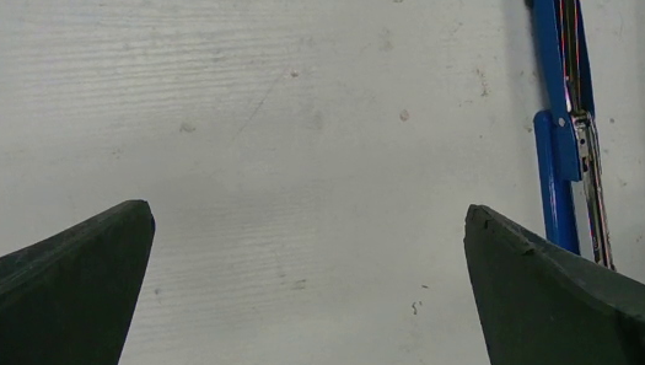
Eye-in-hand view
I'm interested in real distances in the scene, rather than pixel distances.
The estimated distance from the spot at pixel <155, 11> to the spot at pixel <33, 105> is 8.4 cm.
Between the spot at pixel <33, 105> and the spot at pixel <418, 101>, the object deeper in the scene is the spot at pixel <418, 101>.
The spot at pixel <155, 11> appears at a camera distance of 29.7 cm.
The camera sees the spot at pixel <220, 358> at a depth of 33.6 cm.
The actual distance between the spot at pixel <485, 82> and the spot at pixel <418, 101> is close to 5.2 cm.
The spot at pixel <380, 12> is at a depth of 33.1 cm.
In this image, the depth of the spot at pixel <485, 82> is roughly 35.8 cm.
